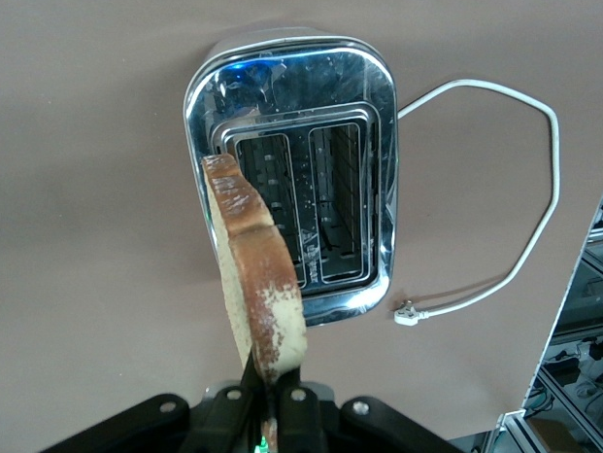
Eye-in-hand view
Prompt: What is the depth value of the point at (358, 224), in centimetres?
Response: around 32.4 cm

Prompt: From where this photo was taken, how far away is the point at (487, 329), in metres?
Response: around 0.679 m

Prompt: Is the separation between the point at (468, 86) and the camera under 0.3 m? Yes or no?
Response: no

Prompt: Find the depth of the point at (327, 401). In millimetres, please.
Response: around 122 mm

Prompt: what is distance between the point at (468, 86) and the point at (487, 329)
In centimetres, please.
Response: around 44.5 cm

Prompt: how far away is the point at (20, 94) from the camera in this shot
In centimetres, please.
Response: around 38.2 cm

